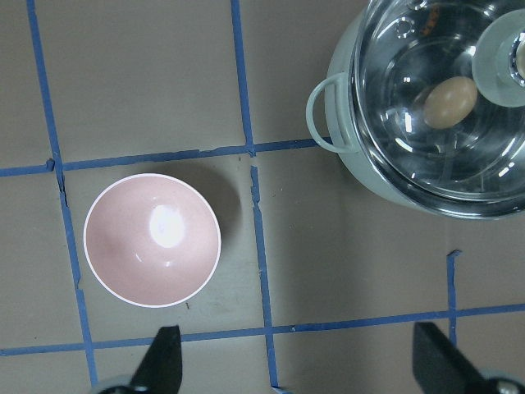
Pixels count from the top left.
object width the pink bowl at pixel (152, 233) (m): 0.146
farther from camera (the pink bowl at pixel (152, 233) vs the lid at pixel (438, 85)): pink bowl
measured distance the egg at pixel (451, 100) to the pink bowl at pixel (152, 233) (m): 0.366
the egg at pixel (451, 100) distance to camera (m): 0.383
